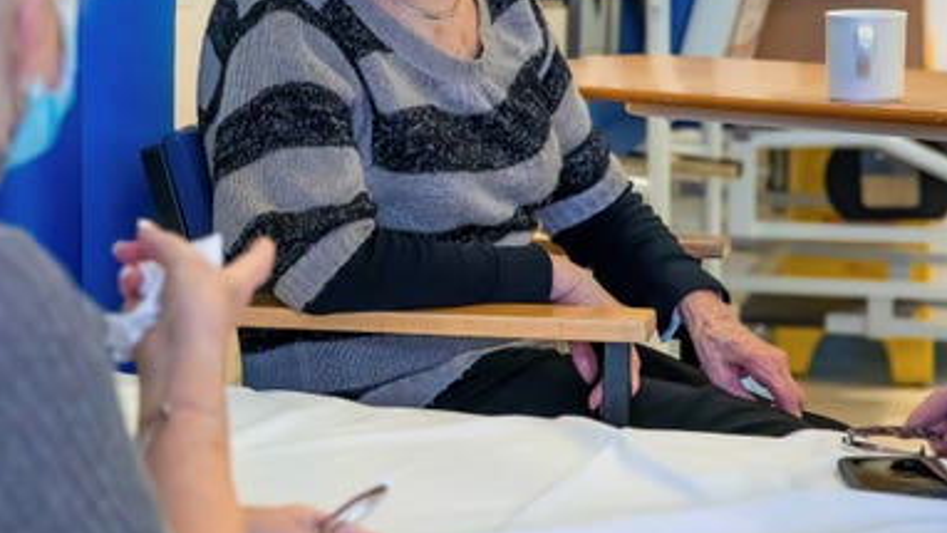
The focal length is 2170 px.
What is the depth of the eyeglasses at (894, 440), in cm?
211.1
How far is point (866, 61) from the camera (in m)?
3.000
